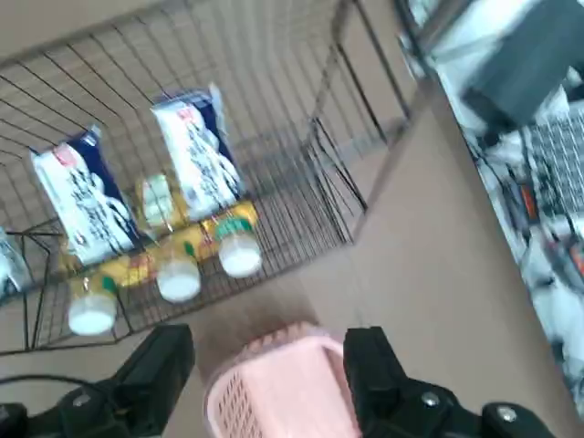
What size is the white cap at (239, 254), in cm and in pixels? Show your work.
True size ≈ 4.6 cm
Edges: (236, 234), (243, 277)
Size in pixels = √((243 − 236)² + (277 − 234)²) = 44 px
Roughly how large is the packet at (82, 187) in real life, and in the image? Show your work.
True size ≈ 8.1 cm
Edges: (64, 142), (109, 254)
Size in pixels = √((109 − 64)² + (254 − 142)²) = 121 px
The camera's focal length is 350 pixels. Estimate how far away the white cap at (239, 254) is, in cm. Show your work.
Depth = focal length × true size / size in pixels = 350 × 4.6 / 44 = 36.6 cm
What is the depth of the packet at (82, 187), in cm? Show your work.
Depth = focal length × true size / size in pixels = 350 × 8.1 / 121 = 23.4 cm
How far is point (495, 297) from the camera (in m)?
0.627
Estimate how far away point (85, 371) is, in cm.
57.9
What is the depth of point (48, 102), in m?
0.601
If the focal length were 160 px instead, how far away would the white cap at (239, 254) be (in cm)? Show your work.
Depth = focal length × true size / size in pixels = 160 × 4.6 / 44 = 16.7 cm
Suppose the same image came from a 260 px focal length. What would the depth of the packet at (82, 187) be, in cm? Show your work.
Depth = focal length × true size / size in pixels = 260 × 8.1 / 121 = 17.4 cm
